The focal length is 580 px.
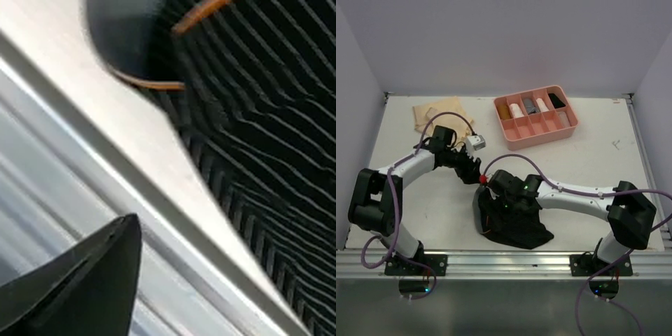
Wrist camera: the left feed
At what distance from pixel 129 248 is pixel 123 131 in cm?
9.8

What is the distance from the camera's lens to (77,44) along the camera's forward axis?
0.730ft

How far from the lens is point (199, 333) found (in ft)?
0.89

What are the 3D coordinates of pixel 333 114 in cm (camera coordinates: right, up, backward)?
(4.8, 1.6, -16.4)

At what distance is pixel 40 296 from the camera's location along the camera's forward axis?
100 millimetres

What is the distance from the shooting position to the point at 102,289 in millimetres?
122

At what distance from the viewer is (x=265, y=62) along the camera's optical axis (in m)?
0.15

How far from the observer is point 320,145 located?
0.17 m

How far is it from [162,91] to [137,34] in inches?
1.13

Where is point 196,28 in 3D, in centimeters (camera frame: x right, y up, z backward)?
(0.8, 4.0, -16.4)

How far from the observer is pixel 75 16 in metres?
0.22

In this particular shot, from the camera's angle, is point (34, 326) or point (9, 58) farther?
point (9, 58)

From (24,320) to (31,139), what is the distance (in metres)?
0.17

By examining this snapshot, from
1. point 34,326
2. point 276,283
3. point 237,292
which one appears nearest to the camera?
point 34,326

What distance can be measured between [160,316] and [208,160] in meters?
0.11

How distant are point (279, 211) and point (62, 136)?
0.328 ft

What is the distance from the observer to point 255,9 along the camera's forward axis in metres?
0.15

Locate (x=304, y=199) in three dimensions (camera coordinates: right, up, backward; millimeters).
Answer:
(44, -10, -185)

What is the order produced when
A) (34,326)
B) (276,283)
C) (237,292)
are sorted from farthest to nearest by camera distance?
(237,292), (276,283), (34,326)

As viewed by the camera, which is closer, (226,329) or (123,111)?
(123,111)

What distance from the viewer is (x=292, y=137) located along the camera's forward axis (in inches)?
6.84

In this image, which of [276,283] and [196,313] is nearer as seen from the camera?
[276,283]
